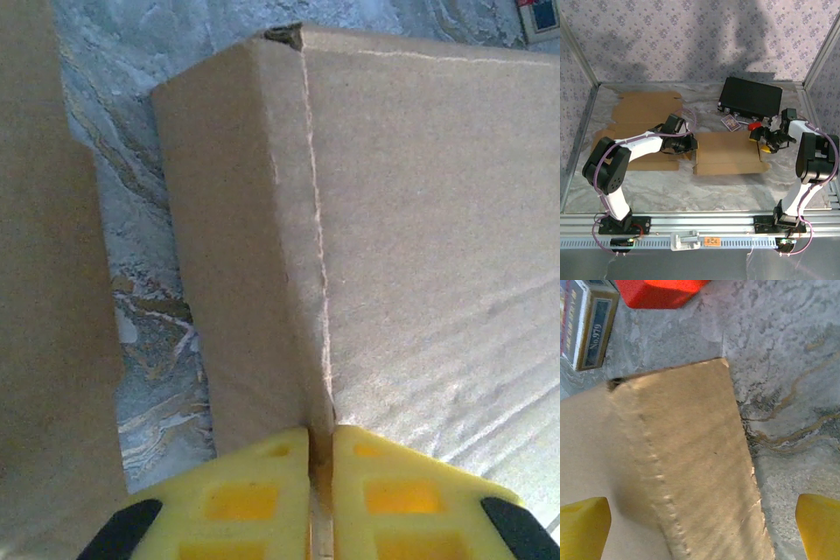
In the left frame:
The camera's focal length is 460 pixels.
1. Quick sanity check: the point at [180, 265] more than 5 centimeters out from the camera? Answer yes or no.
yes
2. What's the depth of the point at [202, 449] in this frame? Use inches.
Looks like 5.3 inches.
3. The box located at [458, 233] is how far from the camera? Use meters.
That's 0.111 meters.
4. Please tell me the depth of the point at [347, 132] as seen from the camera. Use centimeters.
It's 8.8 centimeters away.
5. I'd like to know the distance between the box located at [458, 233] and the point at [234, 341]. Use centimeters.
Just about 6.0 centimeters.
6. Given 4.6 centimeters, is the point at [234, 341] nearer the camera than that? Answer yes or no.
no
